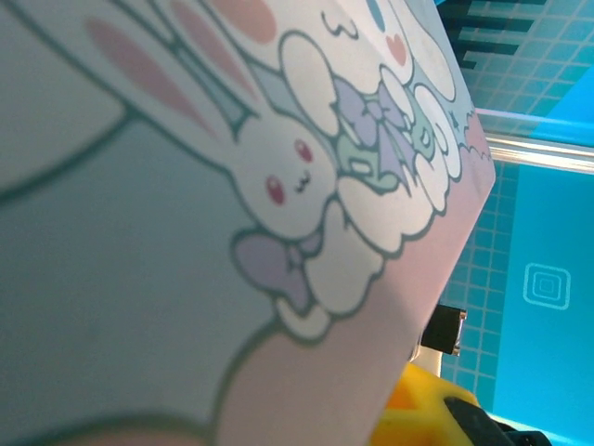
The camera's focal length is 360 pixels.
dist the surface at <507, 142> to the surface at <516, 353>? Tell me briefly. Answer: Roughly 39.9 cm.
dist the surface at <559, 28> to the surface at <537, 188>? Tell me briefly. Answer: Roughly 32.3 cm.
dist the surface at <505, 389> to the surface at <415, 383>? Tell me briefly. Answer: Roughly 69.3 cm.
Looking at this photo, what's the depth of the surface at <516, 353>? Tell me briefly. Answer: 62.9 cm, roughly.
